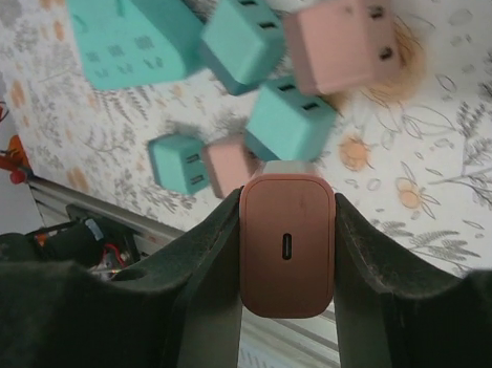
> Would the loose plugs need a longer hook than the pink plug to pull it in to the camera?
yes
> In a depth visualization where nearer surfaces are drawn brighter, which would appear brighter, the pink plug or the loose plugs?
the pink plug
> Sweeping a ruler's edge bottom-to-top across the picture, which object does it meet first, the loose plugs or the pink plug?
the pink plug
